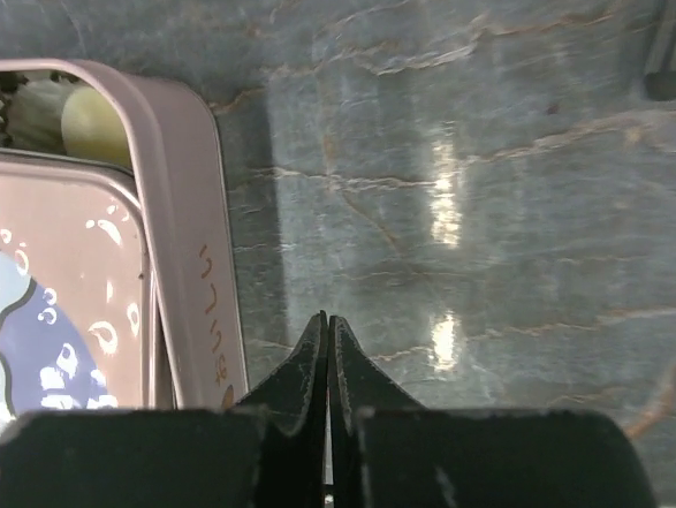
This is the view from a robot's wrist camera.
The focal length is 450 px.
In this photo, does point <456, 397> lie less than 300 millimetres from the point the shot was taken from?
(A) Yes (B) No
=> A
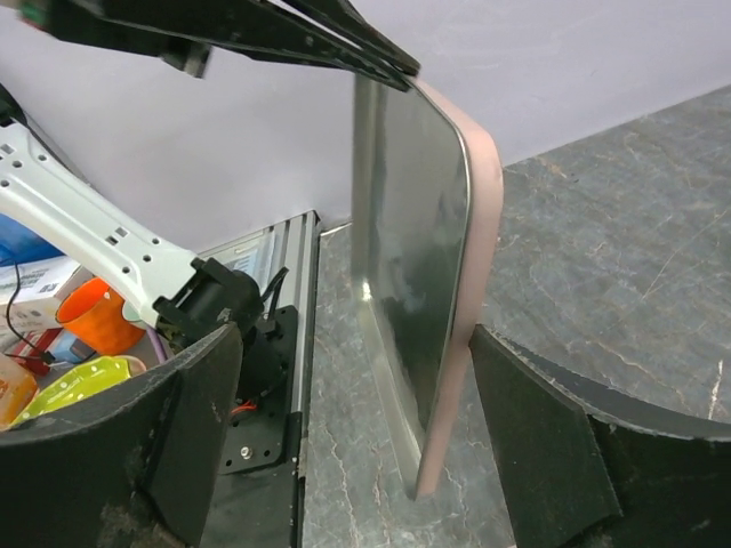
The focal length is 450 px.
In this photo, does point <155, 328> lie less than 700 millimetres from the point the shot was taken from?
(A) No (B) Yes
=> B
